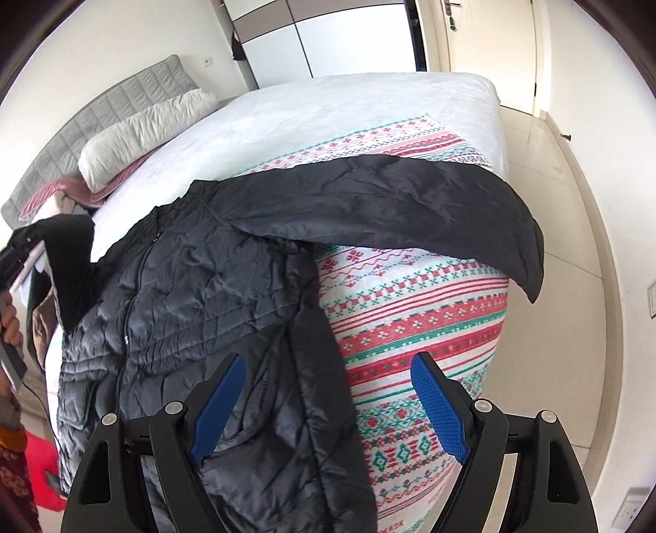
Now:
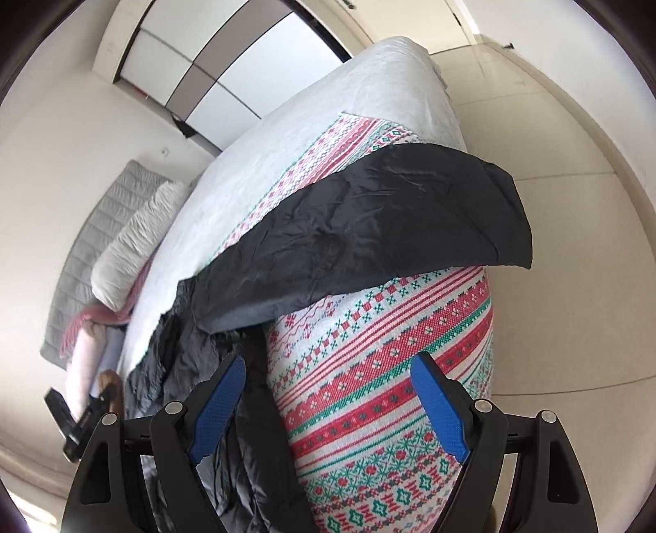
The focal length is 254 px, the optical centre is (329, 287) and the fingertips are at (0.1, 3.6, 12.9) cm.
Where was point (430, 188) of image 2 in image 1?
[502, 212]
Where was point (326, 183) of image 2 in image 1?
[418, 163]
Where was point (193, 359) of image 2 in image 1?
[213, 257]
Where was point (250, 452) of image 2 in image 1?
[310, 368]
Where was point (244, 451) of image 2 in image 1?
[301, 368]
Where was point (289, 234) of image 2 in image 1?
[374, 185]
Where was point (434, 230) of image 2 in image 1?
[500, 241]
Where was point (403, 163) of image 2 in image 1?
[488, 185]
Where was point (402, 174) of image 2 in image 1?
[485, 192]
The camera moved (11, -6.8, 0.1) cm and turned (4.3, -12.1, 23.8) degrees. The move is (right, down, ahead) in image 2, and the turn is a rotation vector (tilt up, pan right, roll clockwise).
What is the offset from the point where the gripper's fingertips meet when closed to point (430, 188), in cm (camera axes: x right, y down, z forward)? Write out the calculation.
In image 1: (502, 212)
Lens distortion: too large to triangulate
Depth ≈ 20.8 cm
Right of the camera ≈ 9.4 cm
Down from the camera ≈ -9.1 cm
Offset = (right, down, depth) - fingertips = (9.4, -9.1, 20.8) - (0.1, 3.6, 12.9) = (9.3, -12.7, 7.9) cm
Between the fingers? no
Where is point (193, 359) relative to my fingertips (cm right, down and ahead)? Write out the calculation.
In image 1: (213, 257)
Lens distortion: too large to triangulate
Depth ≈ 29.7 cm
Right of the camera ≈ -18.3 cm
Down from the camera ≈ 9.7 cm
Offset = (right, down, depth) - fingertips = (-18.3, 9.7, 29.7) - (0.1, 3.6, 12.9) = (-18.4, 6.1, 16.8) cm
Between the fingers? no
